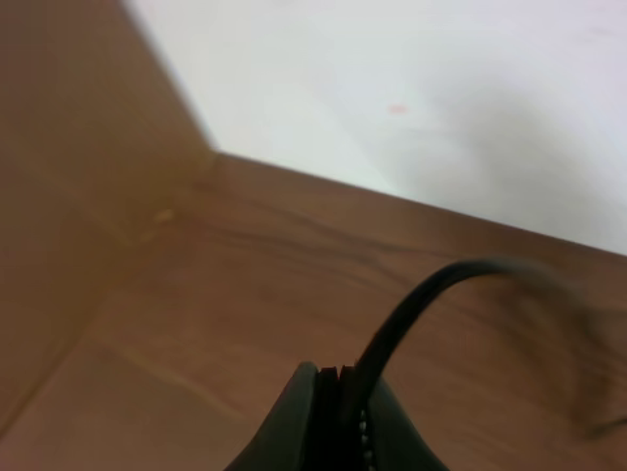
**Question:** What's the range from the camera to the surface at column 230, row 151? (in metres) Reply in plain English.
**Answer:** The surface at column 230, row 151 appears at a camera distance of 0.749 metres.

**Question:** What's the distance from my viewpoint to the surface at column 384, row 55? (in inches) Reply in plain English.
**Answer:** The estimated depth of the surface at column 384, row 55 from the camera is 16.9 inches.

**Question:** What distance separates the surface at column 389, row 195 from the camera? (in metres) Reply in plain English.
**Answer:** The surface at column 389, row 195 is at a depth of 0.627 metres.

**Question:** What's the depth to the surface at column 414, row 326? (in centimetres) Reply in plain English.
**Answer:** The estimated depth of the surface at column 414, row 326 from the camera is 51.2 centimetres.

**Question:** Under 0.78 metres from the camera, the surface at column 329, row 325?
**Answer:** yes

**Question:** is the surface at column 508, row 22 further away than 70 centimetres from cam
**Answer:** no

